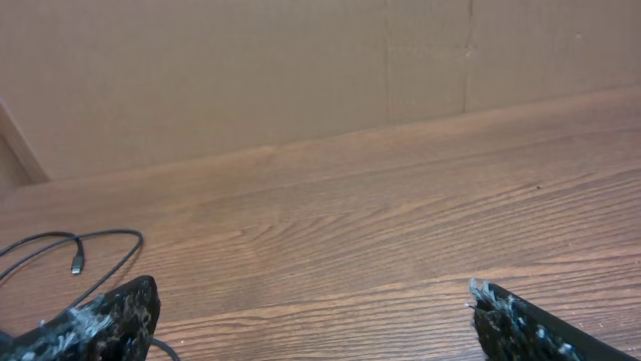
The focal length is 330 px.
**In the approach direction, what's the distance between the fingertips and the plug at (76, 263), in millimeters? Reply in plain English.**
237 mm ahead.

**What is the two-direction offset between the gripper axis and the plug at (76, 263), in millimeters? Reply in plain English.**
Move the gripper 299 mm to the left and 191 mm down.

